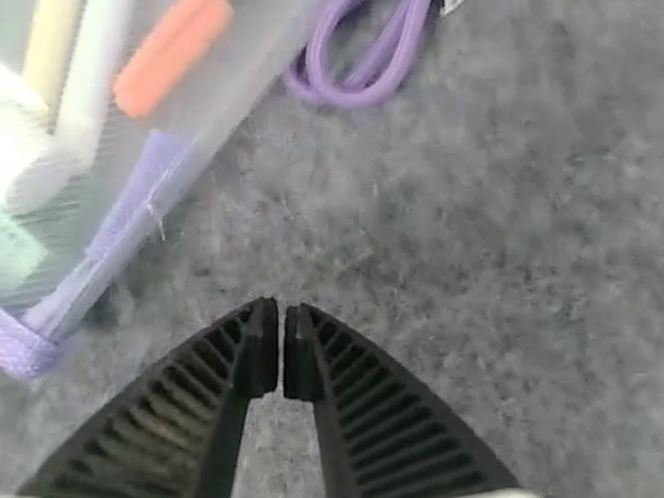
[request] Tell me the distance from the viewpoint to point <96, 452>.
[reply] 3.5 inches
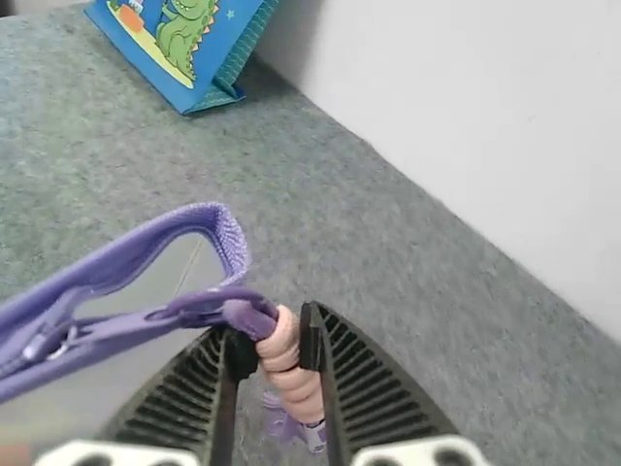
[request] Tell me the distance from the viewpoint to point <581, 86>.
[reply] 13.0 inches
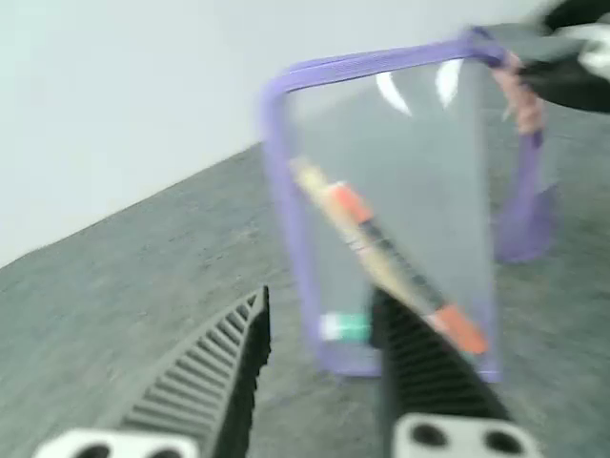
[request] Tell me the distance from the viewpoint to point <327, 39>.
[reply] 24.0 inches
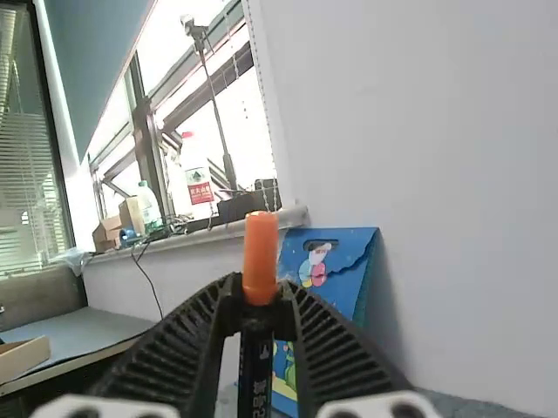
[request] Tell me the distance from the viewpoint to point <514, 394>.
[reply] 17.0 inches
